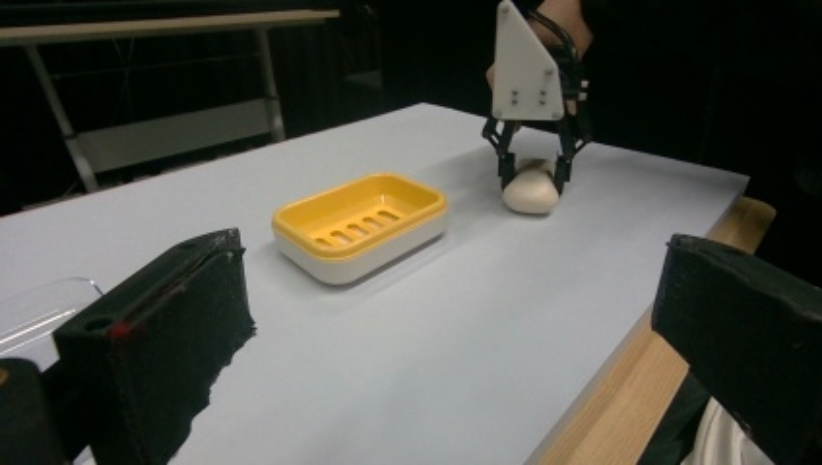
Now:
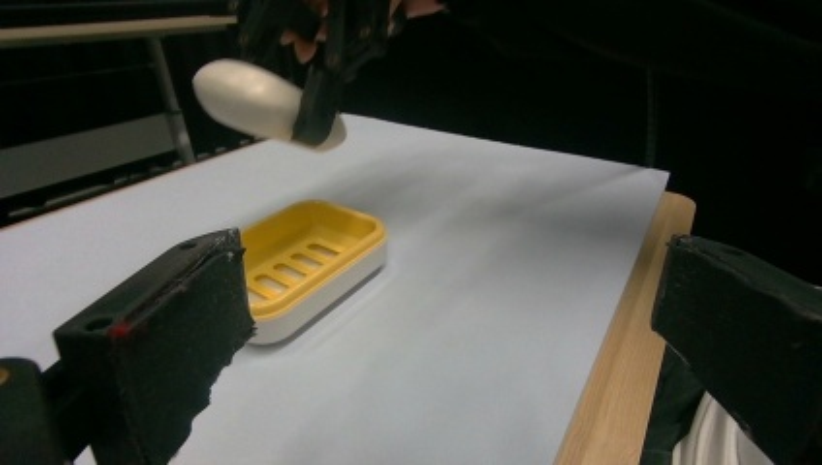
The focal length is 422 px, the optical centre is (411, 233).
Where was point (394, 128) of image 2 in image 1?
[469, 119]
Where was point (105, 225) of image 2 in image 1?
[213, 183]
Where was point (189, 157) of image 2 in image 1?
[280, 138]
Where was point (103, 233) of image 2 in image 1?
[211, 189]
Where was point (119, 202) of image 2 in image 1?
[224, 165]
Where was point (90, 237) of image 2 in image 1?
[201, 191]
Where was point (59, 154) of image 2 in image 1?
[175, 129]
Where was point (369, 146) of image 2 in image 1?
[443, 133]
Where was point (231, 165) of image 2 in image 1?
[318, 142]
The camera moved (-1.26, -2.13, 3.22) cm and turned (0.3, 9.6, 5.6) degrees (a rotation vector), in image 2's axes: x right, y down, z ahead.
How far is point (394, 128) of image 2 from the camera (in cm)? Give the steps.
Match in image 1: (469, 119)
Lens distortion: small
Without the rotation = (469, 119) rotated by (-0.3, -9.6, -5.6) degrees = (387, 120)
Disparity in y = 120 - 128 = -8 px, too small to triangulate
Depth ~ 65.8 cm
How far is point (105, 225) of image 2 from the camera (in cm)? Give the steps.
Match in image 1: (213, 183)
Lens distortion: small
Without the rotation = (213, 183) rotated by (-0.3, -9.6, -5.6) degrees = (114, 205)
Disparity in y = 205 - 225 = -20 px
Pixels from centre = 205 - 233 = -28 px
Depth = (focal length * move down - pixels from centre * move ahead) / disparity = (422 * (-2.13) - (-28) * 3.22) / (-20) = (-898.86 - (-90.16)) / (-20) = -808.7 / (-20) = 40.4 cm
